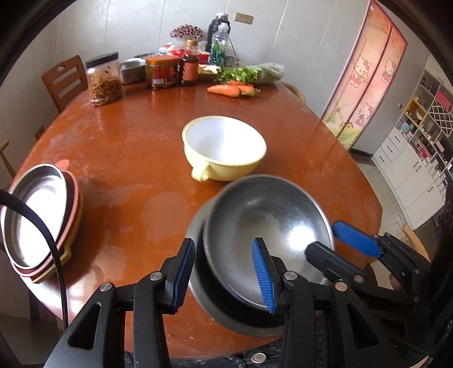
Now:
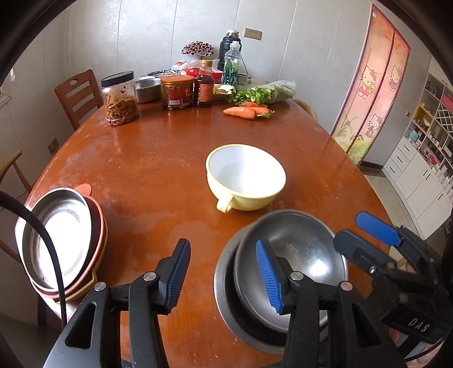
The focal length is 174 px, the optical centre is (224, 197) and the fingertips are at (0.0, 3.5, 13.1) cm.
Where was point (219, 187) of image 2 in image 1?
[194, 154]
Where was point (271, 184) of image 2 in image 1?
[250, 153]
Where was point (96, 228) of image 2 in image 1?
[71, 201]
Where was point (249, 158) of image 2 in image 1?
[229, 130]
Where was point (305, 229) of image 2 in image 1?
[286, 198]
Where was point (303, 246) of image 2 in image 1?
[284, 217]
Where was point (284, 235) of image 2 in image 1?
[261, 203]
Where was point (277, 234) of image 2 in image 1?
[253, 201]
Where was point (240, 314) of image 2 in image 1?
[213, 288]
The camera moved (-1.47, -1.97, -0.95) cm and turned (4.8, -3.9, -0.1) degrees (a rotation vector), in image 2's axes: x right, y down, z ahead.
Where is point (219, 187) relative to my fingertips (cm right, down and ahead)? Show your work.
Same point in image 1: (194, 154)
Lens distortion: small
Corrected for the turn = (194, 154) rotated by (-4.8, 3.9, 0.1) degrees = (207, 169)
Shift in y = 169 − 187 = -18 px
Pixels from centre = 169 − 197 = -28 px
Depth = (focal length × move down − pixels from centre × move ahead) / shift = (174 × (-1.97) − (-28) × (-0.95)) / (-18) = (-342.78 − 26.6) / (-18) = -369.38 / (-18) = 20.5 cm
Right of the camera = (x − centre x) × depth / focal length = (219 − 224) × 20.5 / 174 = -0.6 cm
Down from the camera = (y − centre y) × depth / focal length = (187 − 197) × 20.5 / 174 = -1.2 cm
Offset = (right, down, depth) − fingertips = (-0.6, -1.2, 20.5) − (0.0, 3.5, 13.1) = (-0.6, -4.7, 7.4) cm
Between the fingers? no
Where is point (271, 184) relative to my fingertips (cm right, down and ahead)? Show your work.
Same point in image 1: (250, 153)
Lens distortion: too large to triangulate
Estimated depth ≈ 25.2 cm
Right of the camera = (x − centre x) × depth / focal length = (271 − 224) × 25.2 / 174 = 6.8 cm
Down from the camera = (y − centre y) × depth / focal length = (184 − 197) × 25.2 / 174 = -1.9 cm
Offset = (right, down, depth) − fingertips = (6.8, -1.9, 25.2) − (0.0, 3.5, 13.1) = (6.8, -5.4, 12.1) cm
Between the fingers? no
